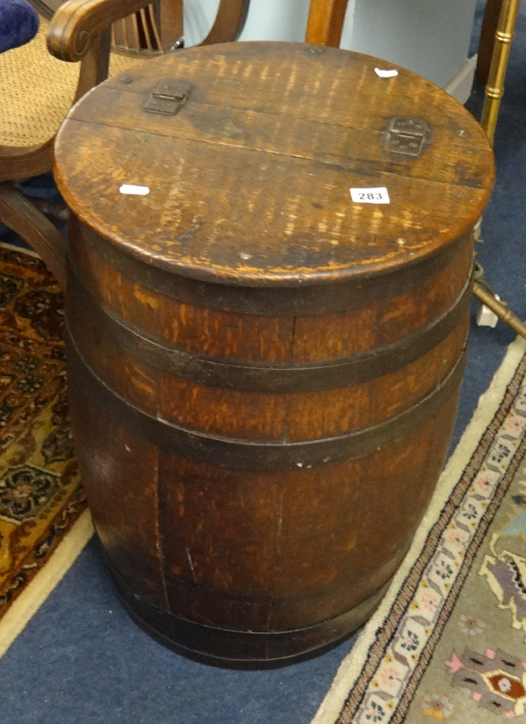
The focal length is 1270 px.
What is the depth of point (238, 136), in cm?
137.8
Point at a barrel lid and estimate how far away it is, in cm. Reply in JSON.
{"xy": [275, 165], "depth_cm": 133.8}
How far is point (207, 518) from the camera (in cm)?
136.1
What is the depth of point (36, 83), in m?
1.996
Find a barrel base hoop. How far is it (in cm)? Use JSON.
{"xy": [240, 640], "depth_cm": 151.2}
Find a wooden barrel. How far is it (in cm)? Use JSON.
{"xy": [263, 334], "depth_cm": 123.6}
